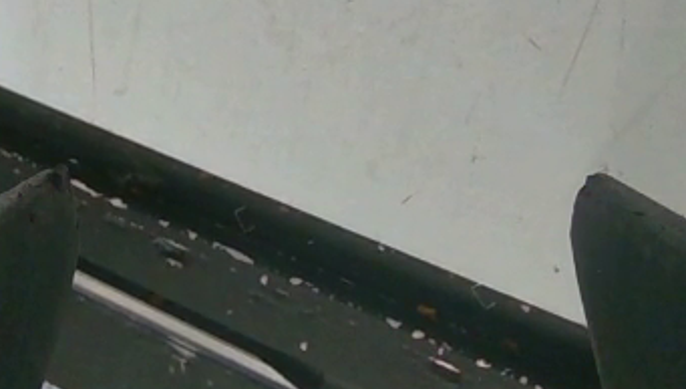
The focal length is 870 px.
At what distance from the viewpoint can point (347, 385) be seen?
17.56 inches

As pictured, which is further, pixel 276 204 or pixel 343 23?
pixel 276 204

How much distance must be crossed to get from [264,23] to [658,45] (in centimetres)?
18.8

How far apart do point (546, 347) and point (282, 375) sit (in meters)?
0.13

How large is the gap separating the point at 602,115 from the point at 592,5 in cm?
4.9

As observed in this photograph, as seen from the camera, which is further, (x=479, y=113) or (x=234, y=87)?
(x=234, y=87)

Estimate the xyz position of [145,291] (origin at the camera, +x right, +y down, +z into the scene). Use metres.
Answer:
(-0.108, 0.052, 0.480)

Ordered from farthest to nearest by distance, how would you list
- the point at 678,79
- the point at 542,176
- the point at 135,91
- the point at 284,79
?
the point at 135,91 > the point at 284,79 > the point at 542,176 > the point at 678,79

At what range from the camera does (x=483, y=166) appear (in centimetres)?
40.6

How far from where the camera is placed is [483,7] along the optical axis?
0.39 m

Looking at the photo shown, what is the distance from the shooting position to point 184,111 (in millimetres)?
457

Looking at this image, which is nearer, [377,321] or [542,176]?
[542,176]

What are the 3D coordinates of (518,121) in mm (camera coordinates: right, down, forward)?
(80, -34, 397)

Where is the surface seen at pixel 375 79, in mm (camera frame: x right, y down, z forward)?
(15, -56, 417)

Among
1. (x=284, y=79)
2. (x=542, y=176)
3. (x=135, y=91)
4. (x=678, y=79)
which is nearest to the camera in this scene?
(x=678, y=79)

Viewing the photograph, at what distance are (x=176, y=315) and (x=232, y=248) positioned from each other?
2.07 inches

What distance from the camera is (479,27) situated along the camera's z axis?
0.40 meters

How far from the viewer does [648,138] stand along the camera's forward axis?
1.244 ft

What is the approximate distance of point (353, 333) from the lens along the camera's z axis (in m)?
0.44

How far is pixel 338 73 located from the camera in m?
0.42

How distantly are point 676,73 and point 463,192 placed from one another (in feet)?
0.36

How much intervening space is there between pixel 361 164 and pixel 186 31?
117 mm

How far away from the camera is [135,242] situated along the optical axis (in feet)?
1.57
